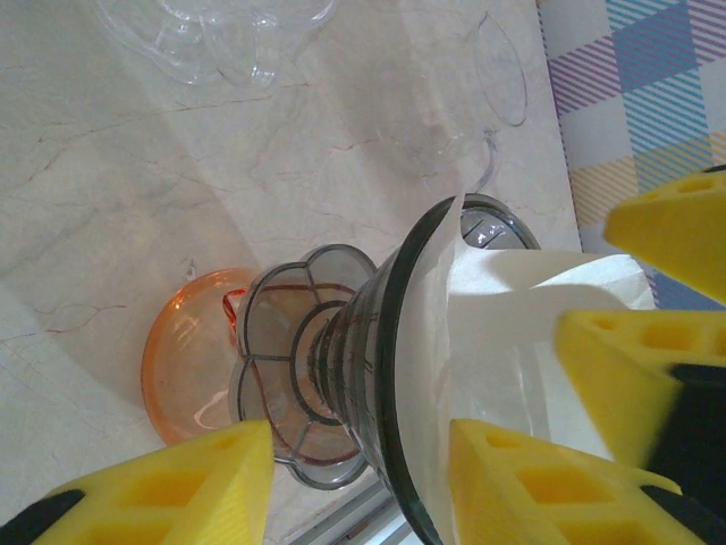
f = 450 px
Suppose the frame were flipped horizontally; would the dripper at (x=342, y=363) then be rightward of the filter at (x=533, y=324)? Answer: Yes.
Which way should a wrist camera swing, left or right, to re-center its view from the filter at (x=533, y=324) to the dripper at (x=342, y=363)? Answer: Left.
